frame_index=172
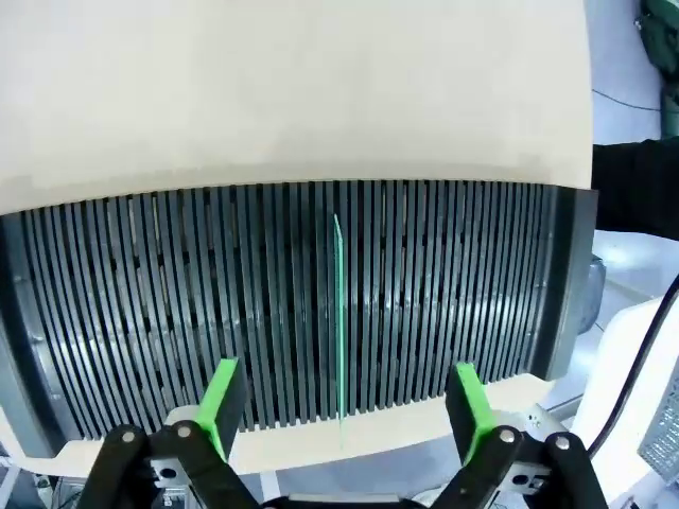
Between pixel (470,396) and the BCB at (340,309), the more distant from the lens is the BCB at (340,309).
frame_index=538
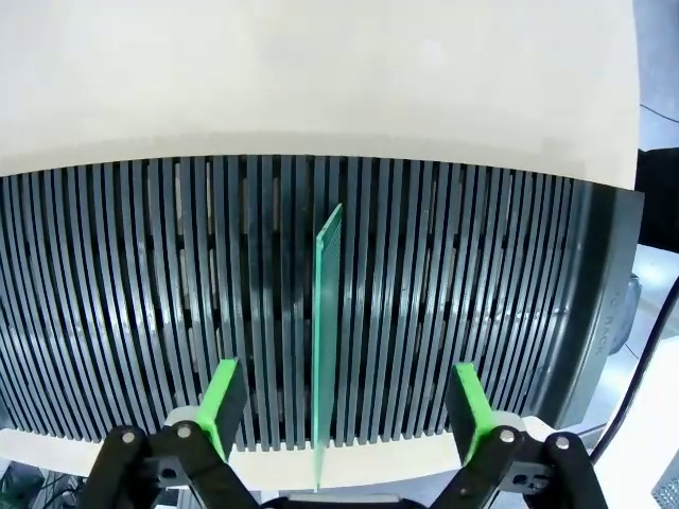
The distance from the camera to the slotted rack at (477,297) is 0.209 meters.
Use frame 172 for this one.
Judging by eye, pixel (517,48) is 0.262 meters from the camera.
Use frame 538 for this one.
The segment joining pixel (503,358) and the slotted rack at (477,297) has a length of 0.055 meters.
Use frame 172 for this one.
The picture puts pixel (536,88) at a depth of 0.277 meters.
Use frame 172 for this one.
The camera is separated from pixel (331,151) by 0.248 meters.
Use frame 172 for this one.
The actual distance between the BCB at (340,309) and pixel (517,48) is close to 0.262 meters.
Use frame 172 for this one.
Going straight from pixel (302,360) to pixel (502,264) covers 0.170 meters.
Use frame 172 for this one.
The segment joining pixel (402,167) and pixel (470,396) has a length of 0.188 meters.
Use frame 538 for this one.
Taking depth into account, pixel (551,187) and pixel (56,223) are 0.279 meters apart.
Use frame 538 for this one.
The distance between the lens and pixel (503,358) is 0.229 meters.
